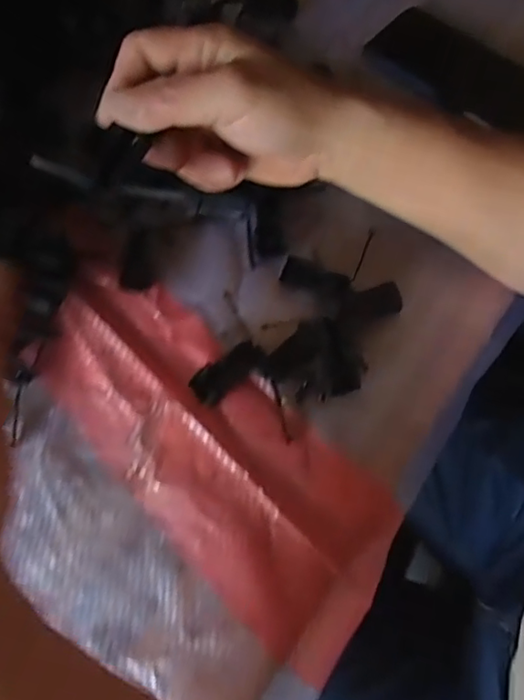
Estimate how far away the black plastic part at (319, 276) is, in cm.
37.3
